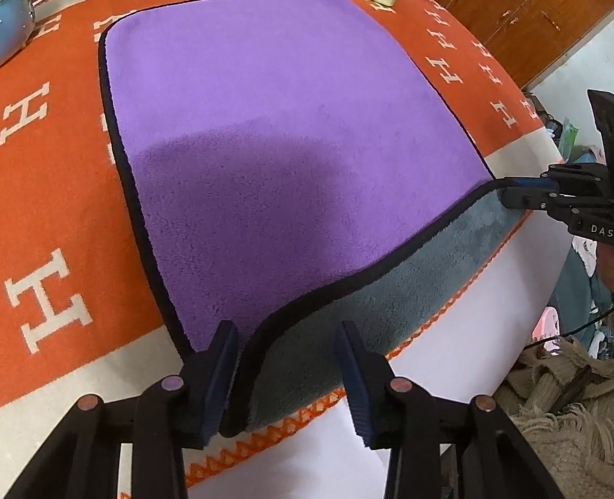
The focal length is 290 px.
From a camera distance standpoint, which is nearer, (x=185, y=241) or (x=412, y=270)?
(x=185, y=241)

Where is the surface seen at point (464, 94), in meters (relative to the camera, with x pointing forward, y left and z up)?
(0.284, -0.197, 0.189)

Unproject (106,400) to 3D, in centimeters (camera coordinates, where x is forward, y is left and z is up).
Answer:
(10.3, 9.6, -7.4)

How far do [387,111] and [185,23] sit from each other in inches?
7.37

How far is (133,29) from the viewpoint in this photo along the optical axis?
0.521ft

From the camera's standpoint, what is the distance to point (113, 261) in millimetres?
123

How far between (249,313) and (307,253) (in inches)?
1.72

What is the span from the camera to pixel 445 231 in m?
0.183

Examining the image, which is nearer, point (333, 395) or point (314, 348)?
point (314, 348)

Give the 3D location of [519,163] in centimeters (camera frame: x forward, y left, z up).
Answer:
(28.6, -27.1, 10.9)

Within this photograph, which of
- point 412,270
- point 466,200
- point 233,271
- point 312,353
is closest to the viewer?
point 312,353

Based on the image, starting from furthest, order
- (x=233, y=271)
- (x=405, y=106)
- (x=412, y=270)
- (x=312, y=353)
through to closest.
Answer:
(x=405, y=106), (x=412, y=270), (x=233, y=271), (x=312, y=353)

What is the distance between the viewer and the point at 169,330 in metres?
0.122

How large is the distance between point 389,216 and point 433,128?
117mm

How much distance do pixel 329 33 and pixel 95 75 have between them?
0.210 meters

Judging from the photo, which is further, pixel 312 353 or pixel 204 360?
pixel 312 353

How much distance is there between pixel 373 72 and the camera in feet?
0.732

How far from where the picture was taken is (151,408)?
5.9 cm

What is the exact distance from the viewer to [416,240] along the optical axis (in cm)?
17.6

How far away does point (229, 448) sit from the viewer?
0.380 ft

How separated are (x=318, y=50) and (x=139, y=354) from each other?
10.13 inches

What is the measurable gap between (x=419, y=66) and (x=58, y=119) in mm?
348

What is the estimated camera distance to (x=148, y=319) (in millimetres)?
122
